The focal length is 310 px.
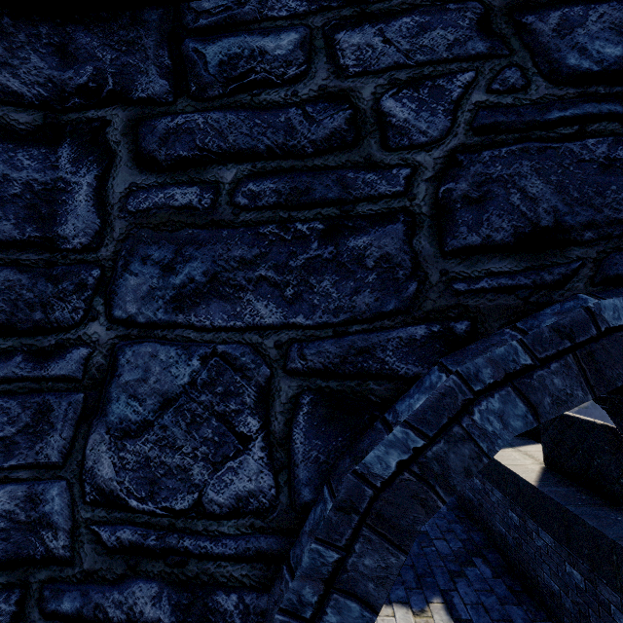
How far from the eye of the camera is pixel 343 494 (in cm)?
105

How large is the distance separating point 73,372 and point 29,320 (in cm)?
29

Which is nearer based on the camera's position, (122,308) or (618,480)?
(122,308)

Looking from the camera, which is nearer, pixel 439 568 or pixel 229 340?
pixel 229 340

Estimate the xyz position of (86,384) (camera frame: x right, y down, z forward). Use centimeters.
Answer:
(-92, 30, 127)

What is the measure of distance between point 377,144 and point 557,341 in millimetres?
1003

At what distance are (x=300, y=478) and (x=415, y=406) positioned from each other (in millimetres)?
505

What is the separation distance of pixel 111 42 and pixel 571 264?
7.30ft

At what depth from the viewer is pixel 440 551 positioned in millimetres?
5730

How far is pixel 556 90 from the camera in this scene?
126 cm

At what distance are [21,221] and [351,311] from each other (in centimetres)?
146

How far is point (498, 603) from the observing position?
454 centimetres

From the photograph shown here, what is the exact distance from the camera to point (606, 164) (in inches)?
47.7

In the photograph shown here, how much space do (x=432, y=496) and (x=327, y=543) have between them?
0.38m

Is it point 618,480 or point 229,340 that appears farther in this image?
point 618,480

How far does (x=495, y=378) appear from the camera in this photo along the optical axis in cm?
106

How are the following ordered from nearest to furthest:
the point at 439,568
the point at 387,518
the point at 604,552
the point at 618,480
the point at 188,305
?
the point at 387,518 → the point at 188,305 → the point at 604,552 → the point at 618,480 → the point at 439,568

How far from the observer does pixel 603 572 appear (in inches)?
134

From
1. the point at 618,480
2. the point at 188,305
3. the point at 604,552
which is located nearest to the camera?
the point at 188,305

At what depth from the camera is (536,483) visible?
4.60m

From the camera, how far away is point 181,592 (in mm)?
1147

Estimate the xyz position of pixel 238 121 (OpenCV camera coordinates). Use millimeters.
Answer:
(-317, -831, 1360)

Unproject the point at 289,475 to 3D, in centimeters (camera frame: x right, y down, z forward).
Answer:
(-8, 62, 117)
